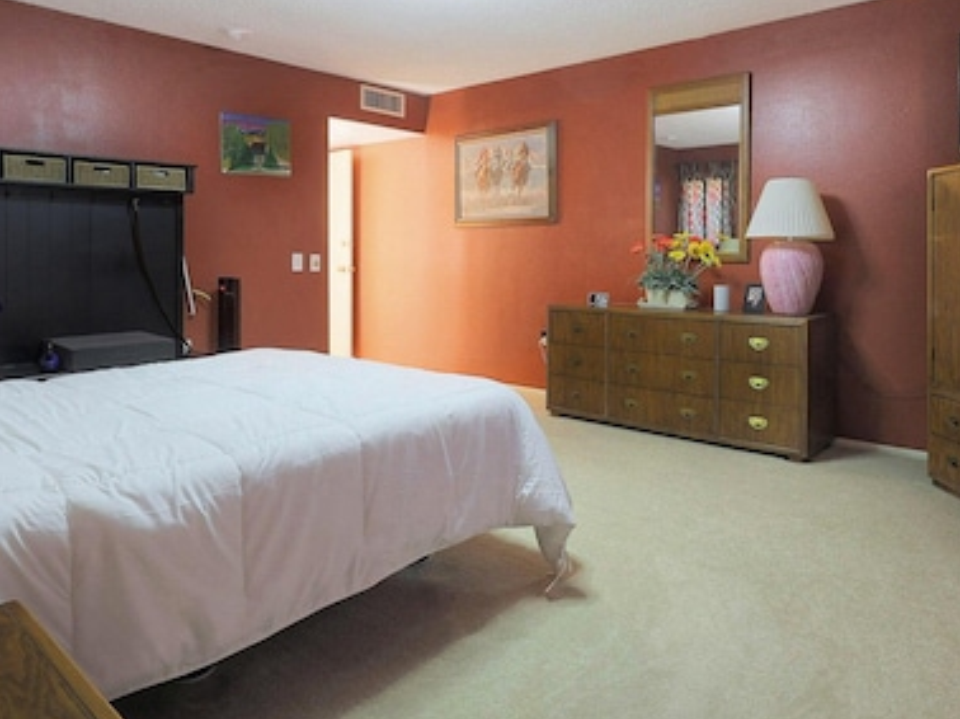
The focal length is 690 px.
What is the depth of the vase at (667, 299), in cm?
423.0
